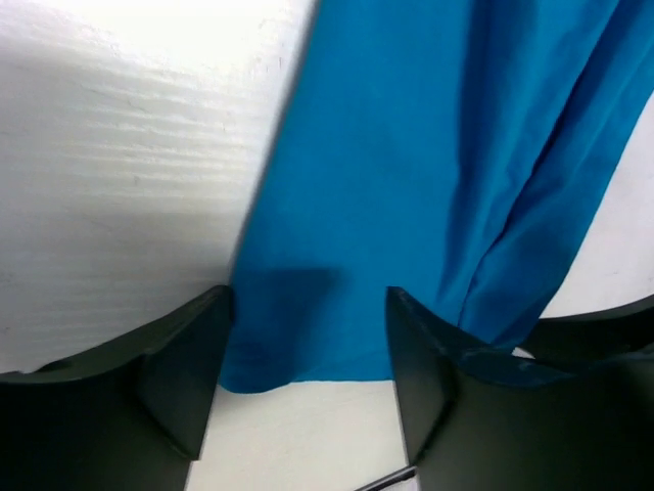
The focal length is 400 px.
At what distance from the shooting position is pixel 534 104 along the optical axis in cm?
19.5

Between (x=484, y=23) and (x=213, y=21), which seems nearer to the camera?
(x=213, y=21)

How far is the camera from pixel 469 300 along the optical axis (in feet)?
0.77

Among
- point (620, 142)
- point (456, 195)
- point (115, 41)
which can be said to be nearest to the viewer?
point (115, 41)

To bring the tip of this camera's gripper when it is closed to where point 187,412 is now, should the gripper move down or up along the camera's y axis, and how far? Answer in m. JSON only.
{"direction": "down", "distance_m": 0.027}

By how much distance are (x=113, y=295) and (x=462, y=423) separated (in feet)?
0.36

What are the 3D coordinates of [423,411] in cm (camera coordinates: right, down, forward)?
(2.5, 3.9, 9.5)

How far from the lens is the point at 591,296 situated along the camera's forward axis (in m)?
0.36

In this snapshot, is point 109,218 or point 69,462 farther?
point 109,218

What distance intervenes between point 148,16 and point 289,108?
0.152 ft

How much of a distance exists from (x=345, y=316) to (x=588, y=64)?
0.18 metres

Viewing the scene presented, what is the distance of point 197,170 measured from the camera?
0.12 m

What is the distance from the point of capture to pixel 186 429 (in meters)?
0.11

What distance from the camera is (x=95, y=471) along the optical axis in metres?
0.07

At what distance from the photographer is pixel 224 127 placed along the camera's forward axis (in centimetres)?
12.3

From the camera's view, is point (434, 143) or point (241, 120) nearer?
point (241, 120)

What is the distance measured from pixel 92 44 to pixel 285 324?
0.12 meters

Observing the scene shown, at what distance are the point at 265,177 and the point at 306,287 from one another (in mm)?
51

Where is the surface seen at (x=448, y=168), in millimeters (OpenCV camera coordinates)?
(57, -36, 178)

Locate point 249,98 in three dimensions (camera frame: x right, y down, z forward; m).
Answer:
(-0.021, -0.046, 0.124)

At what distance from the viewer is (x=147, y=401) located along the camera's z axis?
0.08 metres

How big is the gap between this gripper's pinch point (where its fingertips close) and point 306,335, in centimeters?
3.4

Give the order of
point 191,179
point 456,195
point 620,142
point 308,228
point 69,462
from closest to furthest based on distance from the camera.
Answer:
point 69,462, point 191,179, point 308,228, point 456,195, point 620,142

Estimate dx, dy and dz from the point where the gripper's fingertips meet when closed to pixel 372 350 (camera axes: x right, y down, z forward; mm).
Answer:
(32, 35, 55)

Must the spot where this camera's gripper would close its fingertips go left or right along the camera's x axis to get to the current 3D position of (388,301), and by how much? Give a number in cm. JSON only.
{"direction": "right", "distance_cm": 3.0}

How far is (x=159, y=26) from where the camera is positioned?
10.3 centimetres

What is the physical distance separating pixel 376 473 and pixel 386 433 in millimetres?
41
